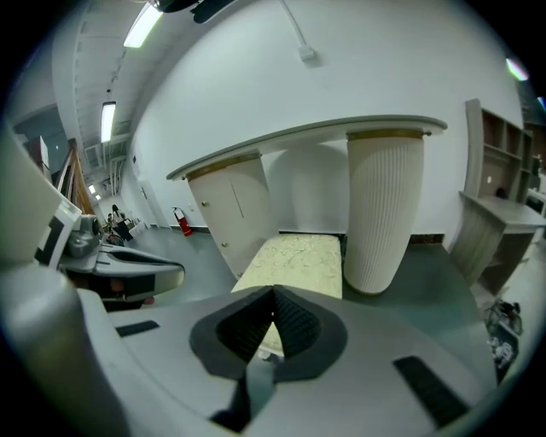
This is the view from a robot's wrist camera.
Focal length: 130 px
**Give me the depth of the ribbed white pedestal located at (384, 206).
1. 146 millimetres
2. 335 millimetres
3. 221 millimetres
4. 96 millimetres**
2.

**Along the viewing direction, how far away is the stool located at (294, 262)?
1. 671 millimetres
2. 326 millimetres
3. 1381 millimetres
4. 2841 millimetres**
2.

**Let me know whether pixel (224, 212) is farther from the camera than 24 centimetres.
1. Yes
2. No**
1.

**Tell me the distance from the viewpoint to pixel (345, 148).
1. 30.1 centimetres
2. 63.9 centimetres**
2.

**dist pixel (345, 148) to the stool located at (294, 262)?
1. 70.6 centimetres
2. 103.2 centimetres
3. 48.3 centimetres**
1.

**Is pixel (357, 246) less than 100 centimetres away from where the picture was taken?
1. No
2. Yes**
2.

